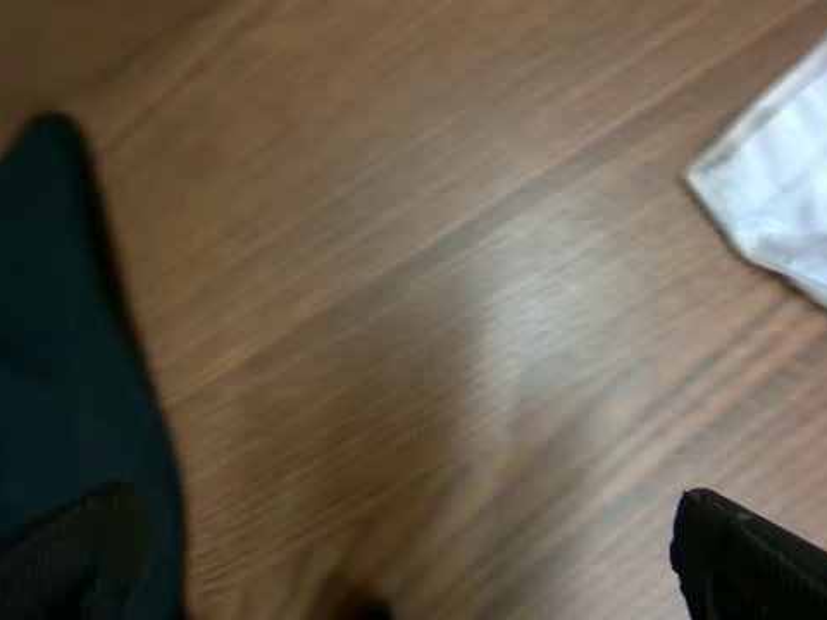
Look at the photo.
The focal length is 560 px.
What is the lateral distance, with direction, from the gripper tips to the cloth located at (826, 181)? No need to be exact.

Right 179 mm

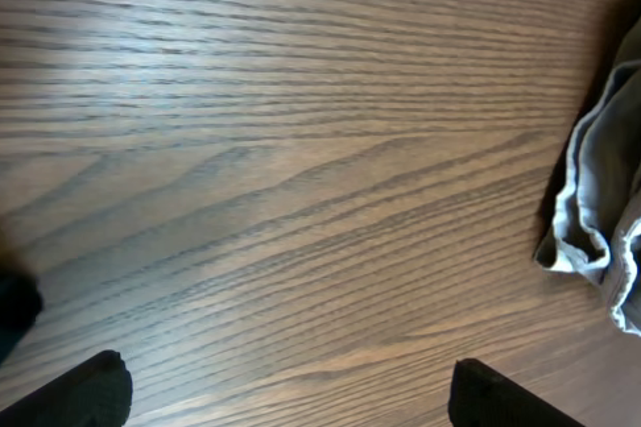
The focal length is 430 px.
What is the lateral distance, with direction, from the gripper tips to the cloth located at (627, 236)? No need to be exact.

Right 214 mm

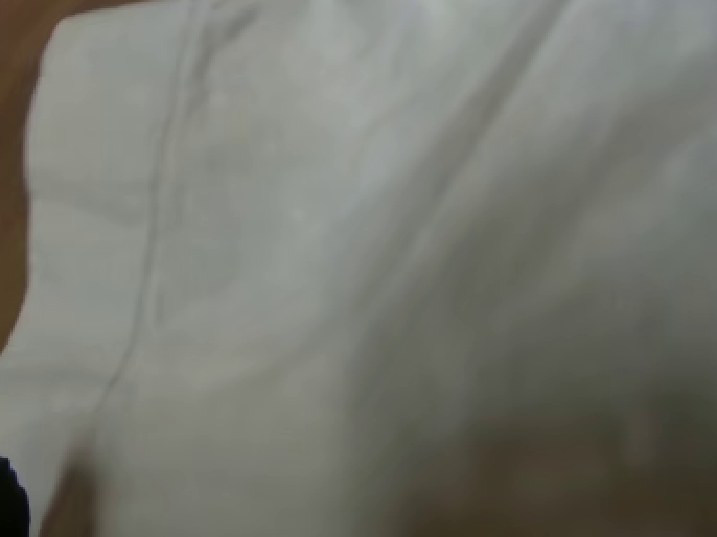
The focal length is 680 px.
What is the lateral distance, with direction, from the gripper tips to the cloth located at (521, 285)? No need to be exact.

Right 30 mm

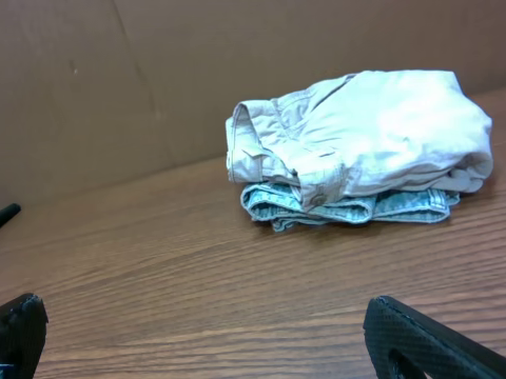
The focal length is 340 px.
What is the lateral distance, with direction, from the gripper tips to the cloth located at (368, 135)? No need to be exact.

Right 179 mm

